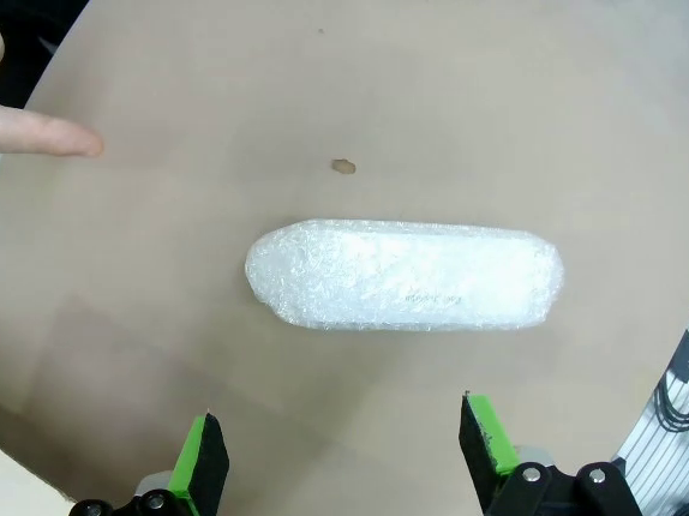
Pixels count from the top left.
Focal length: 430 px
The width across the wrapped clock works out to 56 millimetres.
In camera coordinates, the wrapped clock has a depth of 214 millimetres.
